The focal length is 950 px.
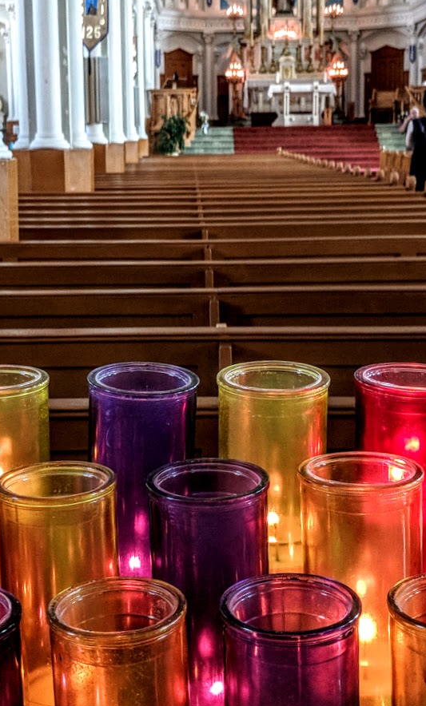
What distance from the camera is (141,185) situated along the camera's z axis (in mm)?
7868

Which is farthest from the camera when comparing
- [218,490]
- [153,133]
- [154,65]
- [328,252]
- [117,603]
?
[154,65]

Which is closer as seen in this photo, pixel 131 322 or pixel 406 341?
pixel 406 341

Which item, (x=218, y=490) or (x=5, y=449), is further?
(x=5, y=449)

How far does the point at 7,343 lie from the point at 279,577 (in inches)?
52.2

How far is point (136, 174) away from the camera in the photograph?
35.4ft

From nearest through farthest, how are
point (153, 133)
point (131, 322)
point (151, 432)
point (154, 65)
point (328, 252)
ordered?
point (151, 432) → point (131, 322) → point (328, 252) → point (153, 133) → point (154, 65)

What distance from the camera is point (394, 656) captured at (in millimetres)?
664

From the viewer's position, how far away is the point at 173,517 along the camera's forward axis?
2.47 ft

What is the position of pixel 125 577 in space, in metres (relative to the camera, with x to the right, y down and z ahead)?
(-0.06, 0.16, 0.68)

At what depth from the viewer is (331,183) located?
7.54 m

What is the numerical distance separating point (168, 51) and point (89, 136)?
16.1 metres

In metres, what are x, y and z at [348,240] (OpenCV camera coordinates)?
(0.50, -0.41, 3.50)

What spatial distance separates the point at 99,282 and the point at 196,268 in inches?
13.3

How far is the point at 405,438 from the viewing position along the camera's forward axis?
3.18ft

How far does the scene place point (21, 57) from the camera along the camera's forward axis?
752cm

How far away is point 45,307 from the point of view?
240cm

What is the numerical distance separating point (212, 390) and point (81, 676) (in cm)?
134

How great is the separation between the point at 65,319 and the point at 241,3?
25.1 m

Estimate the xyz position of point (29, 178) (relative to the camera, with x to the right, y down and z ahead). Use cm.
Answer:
(-149, -142, 762)

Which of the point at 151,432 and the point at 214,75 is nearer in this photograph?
the point at 151,432

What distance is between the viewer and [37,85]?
740cm

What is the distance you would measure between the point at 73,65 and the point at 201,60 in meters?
18.1
